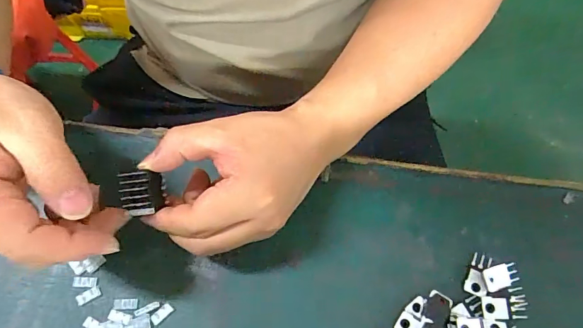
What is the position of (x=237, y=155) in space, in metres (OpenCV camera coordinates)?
(-0.033, -0.005, 0.244)

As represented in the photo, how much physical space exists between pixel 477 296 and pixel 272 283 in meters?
0.148

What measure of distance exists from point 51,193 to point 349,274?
0.651 feet

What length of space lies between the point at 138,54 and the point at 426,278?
424 millimetres

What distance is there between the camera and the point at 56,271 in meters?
0.293

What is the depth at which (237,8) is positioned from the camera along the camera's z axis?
1.119ft

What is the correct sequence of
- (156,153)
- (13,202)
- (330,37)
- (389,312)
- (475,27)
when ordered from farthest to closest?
(330,37), (475,27), (389,312), (156,153), (13,202)

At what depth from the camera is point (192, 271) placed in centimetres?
29.1

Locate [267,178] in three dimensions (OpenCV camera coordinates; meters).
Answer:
(-0.014, 0.009, 0.235)

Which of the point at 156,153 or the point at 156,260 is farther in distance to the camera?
the point at 156,260

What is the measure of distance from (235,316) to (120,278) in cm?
8.9

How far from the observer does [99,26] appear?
4.099 ft

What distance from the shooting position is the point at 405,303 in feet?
0.909

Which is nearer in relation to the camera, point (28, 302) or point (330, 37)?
point (28, 302)

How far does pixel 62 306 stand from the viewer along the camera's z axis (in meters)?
0.284

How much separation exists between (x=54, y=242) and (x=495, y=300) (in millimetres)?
277

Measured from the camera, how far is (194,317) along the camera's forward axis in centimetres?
28.2

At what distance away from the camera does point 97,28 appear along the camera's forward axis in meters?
1.251

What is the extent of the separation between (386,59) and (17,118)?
0.779 feet

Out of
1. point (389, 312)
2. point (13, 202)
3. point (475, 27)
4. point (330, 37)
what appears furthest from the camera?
point (330, 37)

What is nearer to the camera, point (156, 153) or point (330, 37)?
point (156, 153)

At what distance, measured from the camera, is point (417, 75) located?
0.307 meters

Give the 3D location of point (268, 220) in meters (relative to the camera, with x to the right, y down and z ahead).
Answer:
(-0.014, 0.035, 0.242)
